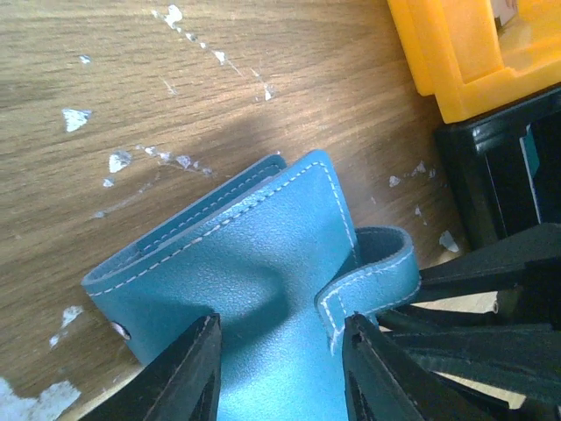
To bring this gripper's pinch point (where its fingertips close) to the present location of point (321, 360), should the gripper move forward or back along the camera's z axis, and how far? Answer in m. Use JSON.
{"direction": "forward", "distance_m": 0.020}

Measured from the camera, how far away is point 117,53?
0.10 metres

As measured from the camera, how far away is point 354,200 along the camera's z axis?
156mm

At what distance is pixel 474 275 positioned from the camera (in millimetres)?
123

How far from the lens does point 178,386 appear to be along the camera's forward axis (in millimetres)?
67

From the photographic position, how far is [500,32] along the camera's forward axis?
20.1 cm

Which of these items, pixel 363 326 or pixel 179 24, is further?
pixel 179 24

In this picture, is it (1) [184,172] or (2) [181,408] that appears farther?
(1) [184,172]

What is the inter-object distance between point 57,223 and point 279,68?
0.09m

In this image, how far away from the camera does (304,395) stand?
114 millimetres

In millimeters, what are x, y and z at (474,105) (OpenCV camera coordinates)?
(83, -46, 146)

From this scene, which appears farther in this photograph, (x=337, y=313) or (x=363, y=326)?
(x=337, y=313)

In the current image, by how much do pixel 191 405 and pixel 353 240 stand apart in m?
0.07

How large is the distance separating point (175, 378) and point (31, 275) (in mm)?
50

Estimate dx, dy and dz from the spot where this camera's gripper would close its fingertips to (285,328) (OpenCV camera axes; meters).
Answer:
(0.001, 0.001, 0.010)

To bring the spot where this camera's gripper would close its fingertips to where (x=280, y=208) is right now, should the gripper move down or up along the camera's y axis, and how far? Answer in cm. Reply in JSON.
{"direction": "up", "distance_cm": 3.6}

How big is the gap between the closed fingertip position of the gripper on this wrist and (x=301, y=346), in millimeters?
18

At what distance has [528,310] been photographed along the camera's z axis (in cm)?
12.7

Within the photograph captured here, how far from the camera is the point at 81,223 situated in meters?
0.09

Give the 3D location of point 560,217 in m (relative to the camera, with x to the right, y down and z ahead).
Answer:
(0.187, 0.002, 0.226)

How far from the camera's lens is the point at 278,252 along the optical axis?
101 millimetres

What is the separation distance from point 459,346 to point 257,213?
74mm

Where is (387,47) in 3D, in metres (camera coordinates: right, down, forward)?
(0.054, -0.082, 0.169)

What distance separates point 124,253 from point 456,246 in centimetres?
19.0

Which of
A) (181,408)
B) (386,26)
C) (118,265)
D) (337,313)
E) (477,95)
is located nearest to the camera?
(181,408)

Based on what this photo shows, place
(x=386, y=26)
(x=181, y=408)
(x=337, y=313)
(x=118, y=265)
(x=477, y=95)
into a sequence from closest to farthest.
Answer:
(x=181, y=408)
(x=118, y=265)
(x=337, y=313)
(x=477, y=95)
(x=386, y=26)
